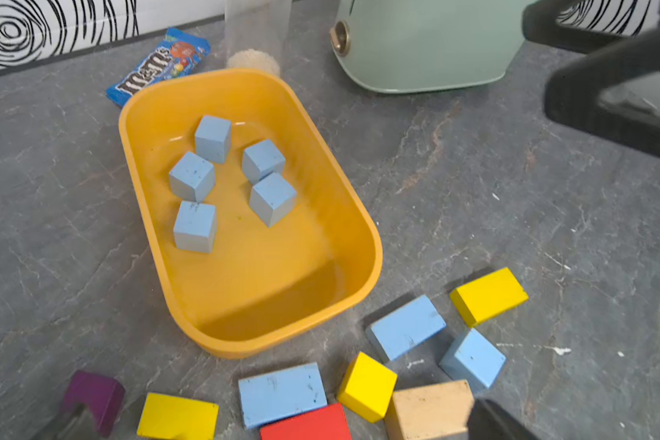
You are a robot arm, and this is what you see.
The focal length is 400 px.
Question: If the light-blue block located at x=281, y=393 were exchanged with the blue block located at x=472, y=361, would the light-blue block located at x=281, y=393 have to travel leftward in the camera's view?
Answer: No.

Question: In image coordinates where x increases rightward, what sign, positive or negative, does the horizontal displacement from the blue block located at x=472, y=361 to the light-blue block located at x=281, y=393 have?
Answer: Negative.

